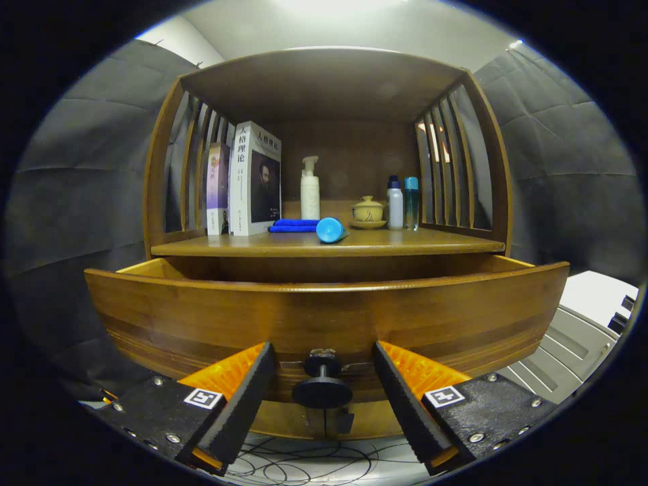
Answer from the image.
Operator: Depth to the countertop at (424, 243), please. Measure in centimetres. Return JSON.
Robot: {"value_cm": 27.4}
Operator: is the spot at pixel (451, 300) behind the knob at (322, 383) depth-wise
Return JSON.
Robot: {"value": true}
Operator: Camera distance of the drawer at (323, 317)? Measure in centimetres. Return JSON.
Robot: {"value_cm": 13.6}
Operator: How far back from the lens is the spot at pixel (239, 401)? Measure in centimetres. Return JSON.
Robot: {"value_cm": 6.7}
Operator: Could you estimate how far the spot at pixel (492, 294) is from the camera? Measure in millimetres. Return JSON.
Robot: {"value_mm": 133}
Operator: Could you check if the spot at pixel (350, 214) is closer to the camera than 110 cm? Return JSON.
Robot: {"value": true}
